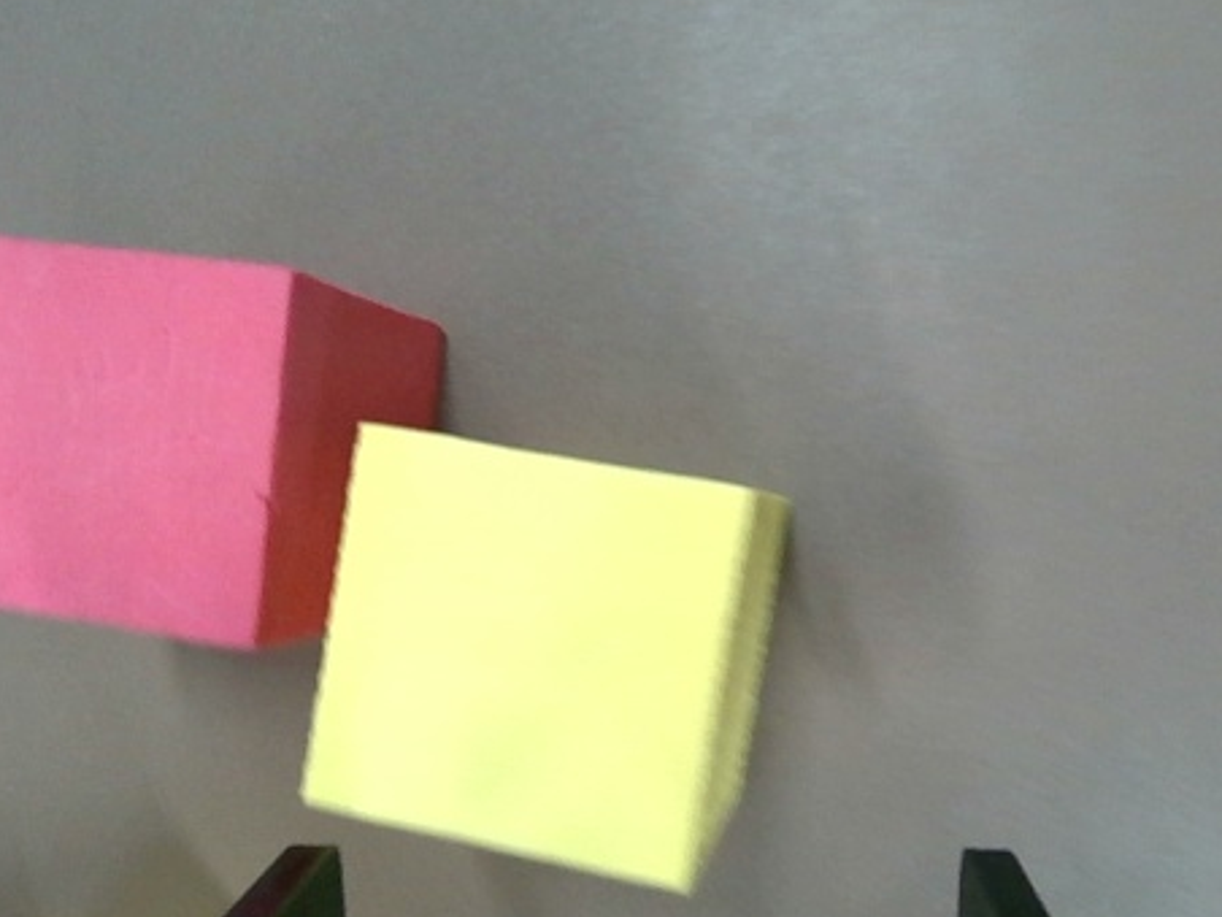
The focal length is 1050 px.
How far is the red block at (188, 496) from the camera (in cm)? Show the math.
True size ≈ 6.1 cm
Edge pixels: (174, 637), (212, 260)
Size in the image = √((212 - 174)² + (637 - 260)²) = 379 px
Distance = focal length · true size / size in the image = 1050 · 6.1 / 379 = 16.9 cm
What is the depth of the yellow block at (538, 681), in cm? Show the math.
True size ≈ 6.1 cm
Edge pixels: (508, 853), (577, 459)
Size in the image = √((577 - 508)² + (853 - 459)²) = 400 px
Distance = focal length · true size / size in the image = 1050 · 6.1 / 400 = 16.0 cm
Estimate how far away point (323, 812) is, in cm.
23.0
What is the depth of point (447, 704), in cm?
16.0
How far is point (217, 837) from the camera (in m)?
0.23
